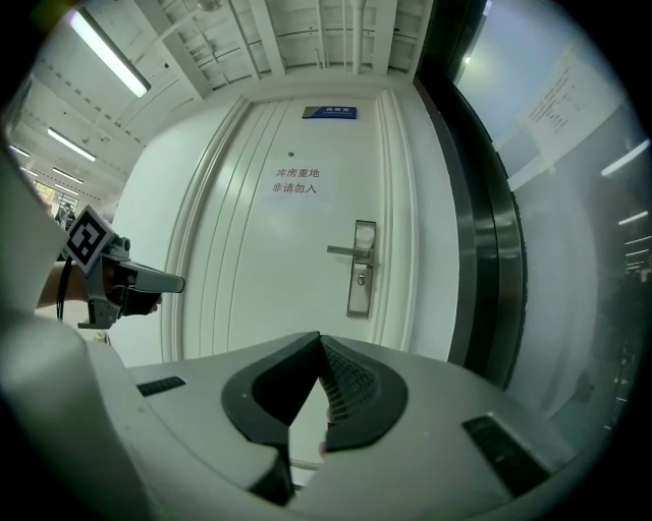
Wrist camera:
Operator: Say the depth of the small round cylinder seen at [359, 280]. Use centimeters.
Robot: around 50.1 centimeters
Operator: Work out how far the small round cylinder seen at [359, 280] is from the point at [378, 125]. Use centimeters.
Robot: around 77.1 centimeters
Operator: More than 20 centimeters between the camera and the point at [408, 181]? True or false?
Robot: true
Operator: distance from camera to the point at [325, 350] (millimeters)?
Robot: around 93 millimeters
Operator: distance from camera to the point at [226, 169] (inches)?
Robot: around 25.2 inches
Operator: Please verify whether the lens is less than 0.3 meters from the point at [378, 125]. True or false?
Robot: false
